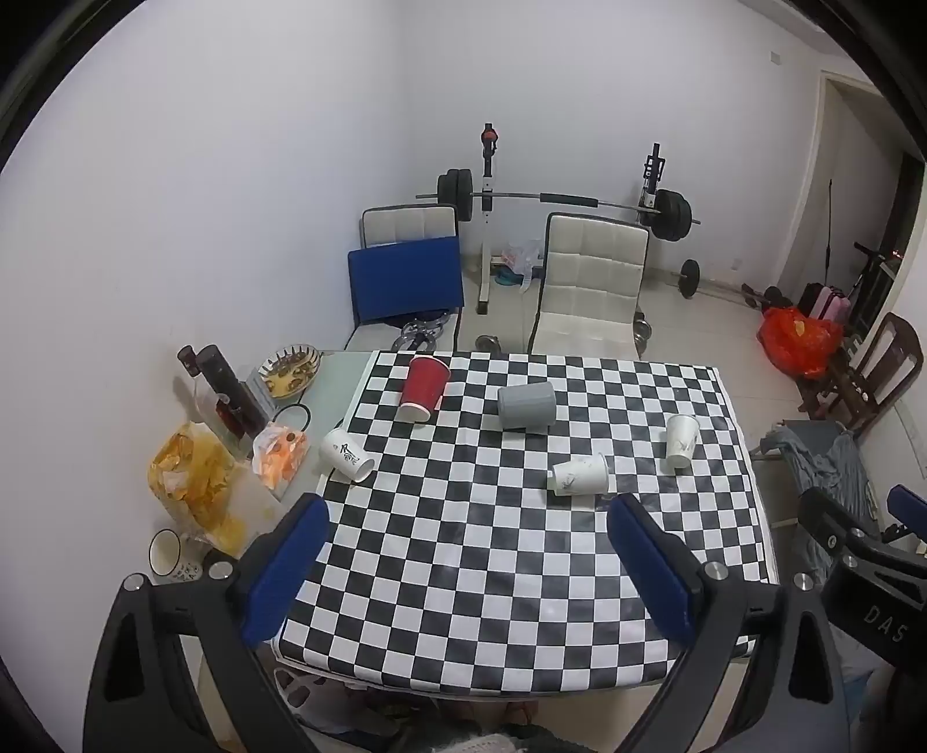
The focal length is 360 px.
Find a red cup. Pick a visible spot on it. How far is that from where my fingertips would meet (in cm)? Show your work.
Where the fingertips would meet: pixel (464, 485), depth ~ 13.1 cm
Red cup: pixel (424, 388), depth ~ 69.5 cm
Forward = object depth - fingertip depth = 69.5 - 13.1 = 56.4 cm
Right of the fingertips ~ -7.8 cm
Down from the fingertips ~ -4.2 cm
Distance = sqrt(forward**2 + right**2 + down**2) = sqrt(56.4**2 + (-7.8)**2 + (-4.2)**2) = 57.1 cm
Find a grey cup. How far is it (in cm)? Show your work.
Location: (526, 406)
Edges: (498, 411), (555, 404)
Apparent span = sqrt((555 - 498)**2 + (411 - 404)**2) = 57 px
Real span ~ 10.8 cm
Depth = focal length * real span / apparent span = 360 * 10.8 / 57 = 68.2 cm
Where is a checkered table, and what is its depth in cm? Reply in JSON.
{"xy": [464, 580], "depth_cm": 51.0}
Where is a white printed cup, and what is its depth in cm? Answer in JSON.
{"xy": [580, 475], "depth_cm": 55.9}
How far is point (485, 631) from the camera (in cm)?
45.2
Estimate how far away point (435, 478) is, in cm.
63.5
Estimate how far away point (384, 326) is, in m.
1.427
